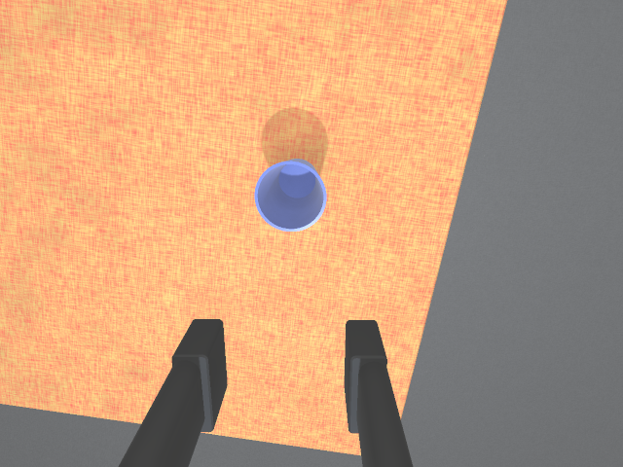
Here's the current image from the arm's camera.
the cup seen at <290, 196> vs pixel <588, 81> nearer camera: cup seen at <290, 196>
which farther pixel <494, 153> vs pixel <328, 253>: pixel <494, 153>
true distance the cup seen at <290, 196> to pixel <588, 81> (cm): 103.8
